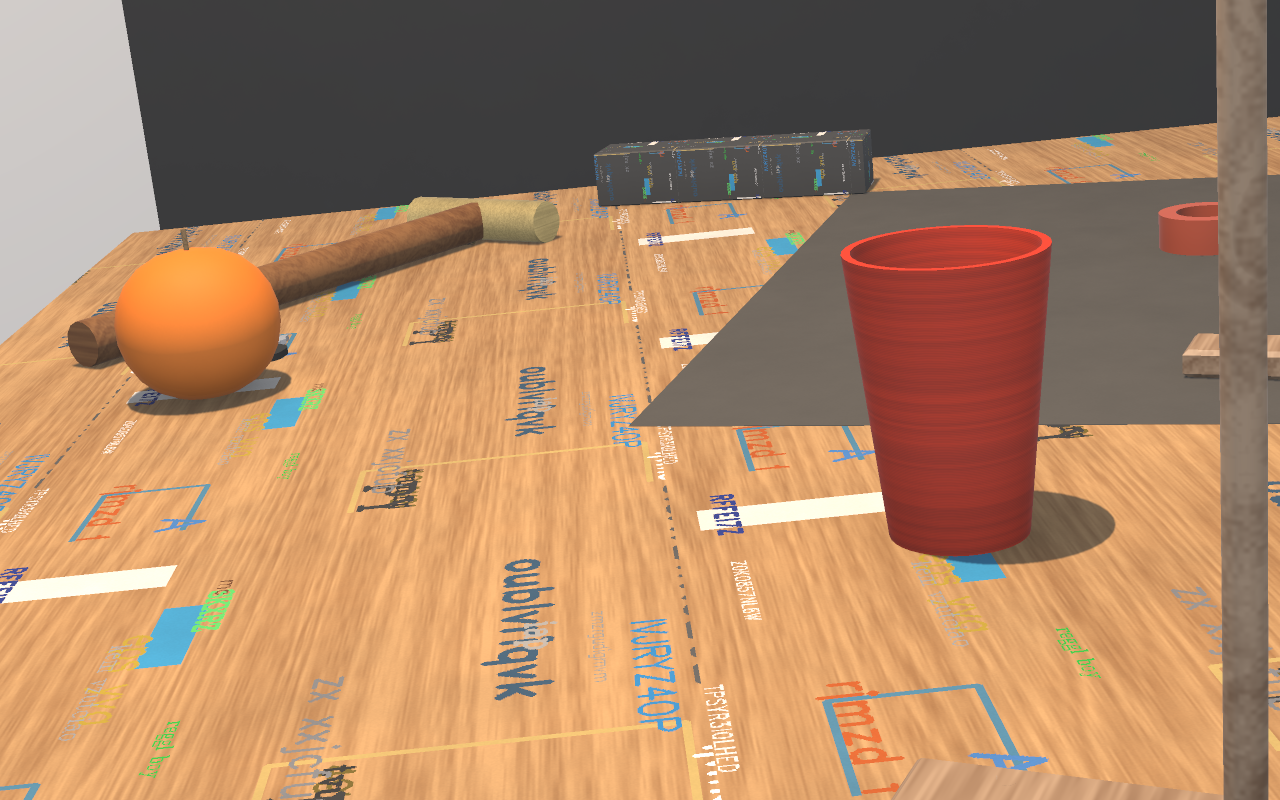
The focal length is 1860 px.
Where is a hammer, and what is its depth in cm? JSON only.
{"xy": [367, 255], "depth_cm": 113.2}
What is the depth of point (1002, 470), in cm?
60.4
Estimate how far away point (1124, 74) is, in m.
1.533
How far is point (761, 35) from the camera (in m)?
1.512
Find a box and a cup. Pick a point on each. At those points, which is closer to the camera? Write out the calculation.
Box: pixel (735, 168), depth ≈ 127.7 cm
Cup: pixel (952, 379), depth ≈ 59.0 cm
Comparison: 59.0 < 127.7
Answer: cup
